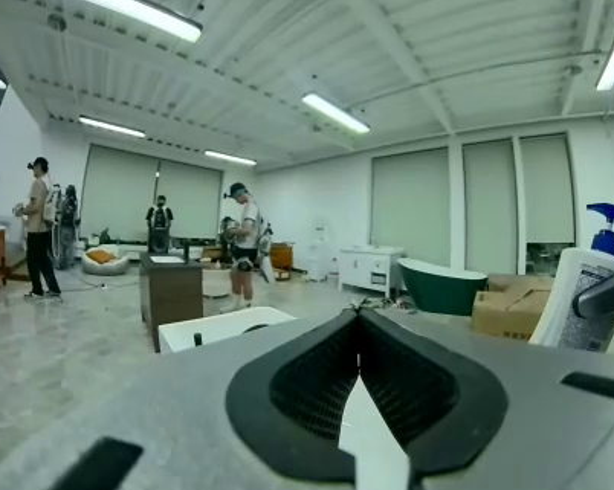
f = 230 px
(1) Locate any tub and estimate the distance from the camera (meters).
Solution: column 220, row 328, 1.32 metres
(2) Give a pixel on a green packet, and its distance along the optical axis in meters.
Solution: There isn't a green packet in this view.
